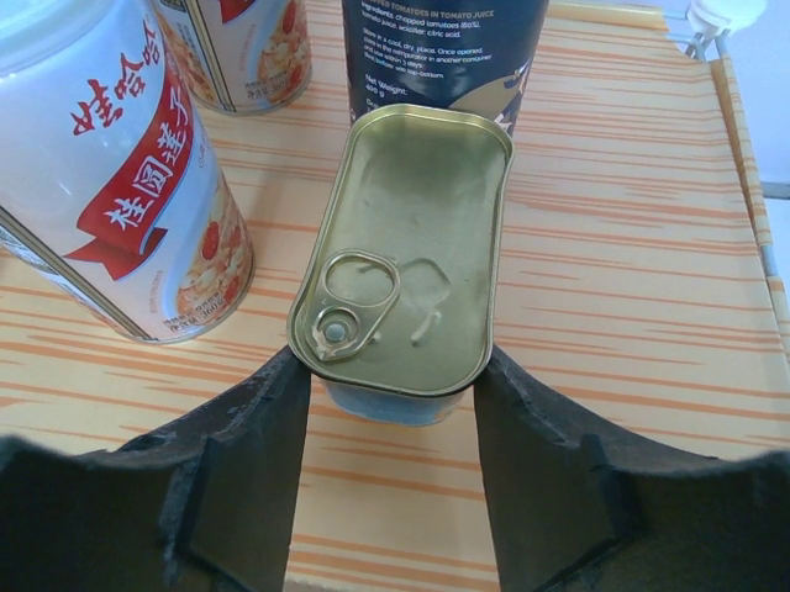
(1) In what sideways direction, relative to this photo, does the white-lidded can at (119,209) have to be moved to line up with the gripper?
Solution: Right.
(2) If someone slid the white-lidded can at (119,209) over to the dark can at (459,56), would it travel up or down in the frame?
Solution: Up.
(3) With the white-lidded can at (119,209) as reference, answer right or left: where is the dark can at (459,56) in the image?
Solution: Right.
(4) Moving the gold tin at (390,320) toward the white-lidded can at (119,209): is that a move to the left or to the right in this view?
Solution: Left.
(5) The white-lidded can at (119,209) is the goal: which vertical direction on screen gets the gold tin at (390,320) there?
Solution: Up.
